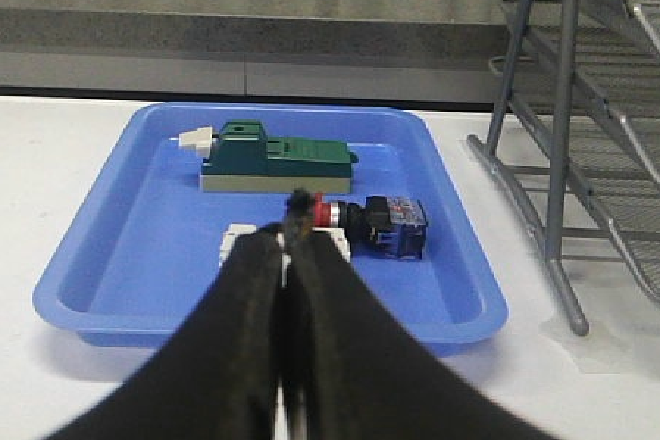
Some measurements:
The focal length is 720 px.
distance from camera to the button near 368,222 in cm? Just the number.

47.8

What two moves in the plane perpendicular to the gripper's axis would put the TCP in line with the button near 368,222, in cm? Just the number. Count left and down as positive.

(-6.3, 16.1)

